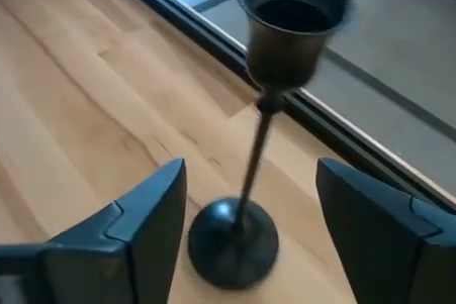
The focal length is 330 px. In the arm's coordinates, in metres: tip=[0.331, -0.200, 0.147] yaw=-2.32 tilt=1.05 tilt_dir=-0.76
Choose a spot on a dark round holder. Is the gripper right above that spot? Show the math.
Dark round holder: at (233, 248)
Going straight down, the gripper lands at: (236, 288)
Gap right in the image ~ -0.003 m
Gap up in the image ~ 0.023 m
Image right, in the arm's axes = (cos(yaw), sin(yaw)) = (cos(-2.32), sin(-2.32)) = (-0.681, -0.732)
Image up, in the arm's axes = (-sin(yaw), cos(yaw)) = (0.732, -0.681)
Move = gap right * image right + gap up * image up = -0.003 * (-0.681, -0.732) + 0.023 * (0.732, -0.681) = (0.019, -0.013) m
Goal = tip + move = (0.331, -0.200) + (0.019, -0.013) = (0.350, -0.213) m
Length of the move = sqrt(0.019**2 + (-0.013)**2) = 0.023 m
Lined up (within 0.02 m)? 0.023 >= 0.02, so no
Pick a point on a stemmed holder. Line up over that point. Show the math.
Stemmed holder: at (295, 6)
Going straight down, the gripper lands at: (236, 288)
Gap right in the image ~ 0.008 m
Gap up in the image ~ 0.031 m
Image right, in the arm's axes = (cos(yaw), sin(yaw)) = (cos(-2.32), sin(-2.32)) = (-0.681, -0.732)
Image up, in the arm's axes = (-sin(yaw), cos(yaw)) = (0.732, -0.681)
Move = gap right * image right + gap up * image up = 0.008 * (-0.681, -0.732) + 0.031 * (0.732, -0.681) = (0.017, -0.027) m
Goal = tip + move = (0.331, -0.200) + (0.017, -0.027) = (0.348, -0.227) m
Length of the move = sqrt(0.017**2 + (-0.027)**2) = 0.032 m
Lined up before moving (within 0.02 m)? 0.032 >= 0.02, so no
